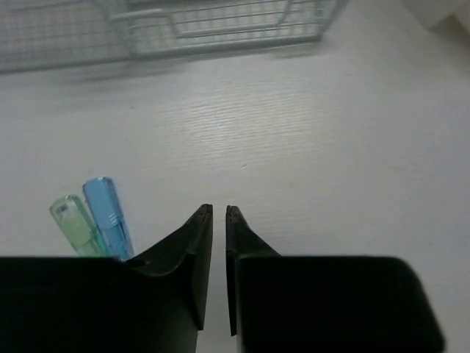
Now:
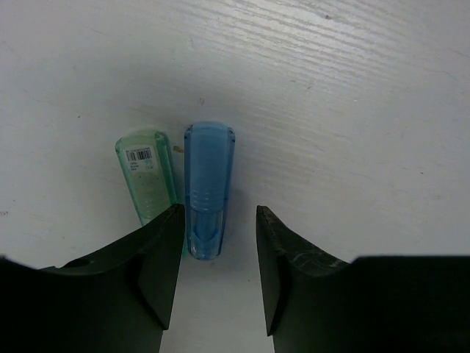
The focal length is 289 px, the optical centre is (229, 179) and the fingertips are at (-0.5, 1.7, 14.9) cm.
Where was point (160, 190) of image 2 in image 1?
[79, 225]
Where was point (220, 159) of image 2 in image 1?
[103, 193]
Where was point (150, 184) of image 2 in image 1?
[73, 224]
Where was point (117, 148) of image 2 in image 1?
[51, 212]
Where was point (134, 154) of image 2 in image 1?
[59, 209]
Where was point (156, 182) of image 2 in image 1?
[75, 221]
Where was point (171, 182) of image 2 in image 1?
[90, 219]
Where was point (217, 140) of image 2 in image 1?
[97, 184]
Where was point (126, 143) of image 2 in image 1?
[53, 206]
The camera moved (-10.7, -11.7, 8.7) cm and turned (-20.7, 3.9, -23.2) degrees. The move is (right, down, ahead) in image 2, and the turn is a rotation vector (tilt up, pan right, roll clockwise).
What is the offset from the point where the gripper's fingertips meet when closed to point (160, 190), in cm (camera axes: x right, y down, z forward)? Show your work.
In image 1: (79, 225)
Lens distortion: small
With the camera's turn undone = (79, 225) rotated by (20.7, -3.9, 23.2) degrees = (61, 48)
Shift in y = 48 - 190 = -142 px
Pixels from centre = 48 - 179 = -131 px
Depth = (focal length · move down - pixels from centre · move ahead) / shift = (289 · (-11.7) - (-131) · 8.7) / (-142) = (-3381.3 - (-1139.7)) / (-142) = -2241.6 / (-142) = 15.8 cm
Right of the camera = (x - centre x) · depth / focal length = (160 - 229) · 15.8 / 289 = -3.8 cm
Down from the camera = (y - centre y) · depth / focal length = (190 - 179) · 15.8 / 289 = 0.6 cm
From the fingertips = (right, down, depth) - fingertips = (-3.8, 0.6, 15.8) - (-0.5, 1.7, 14.9) = (-3.3, -1.1, 0.9) cm
Would the fingertips close on that exact spot? maybe
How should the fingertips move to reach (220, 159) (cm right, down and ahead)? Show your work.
In image 1: (103, 193)
Lens distortion: small
With the camera's turn undone = (103, 193) rotated by (20.7, -3.9, 23.2) degrees = (95, 24)
Shift in y = 24 - 159 = -135 px
Pixels from centre = 24 - 179 = -155 px
Depth = (focal length · move down - pixels from centre · move ahead) / shift = (289 · (-11.7) - (-155) · 8.7) / (-135) = (-3381.3 - (-1348.5)) / (-135) = -2032.8 / (-135) = 15.1 cm
Right of the camera = (x - centre x) · depth / focal length = (220 - 229) · 15.1 / 289 = -0.5 cm
Down from the camera = (y - centre y) · depth / focal length = (159 - 179) · 15.1 / 289 = -1.0 cm
From the fingertips = (right, down, depth) - fingertips = (-0.5, -1.0, 15.1) - (-0.5, 1.7, 14.9) = (0.0, -2.7, 0.2) cm
Would the fingertips close on that exact spot? no
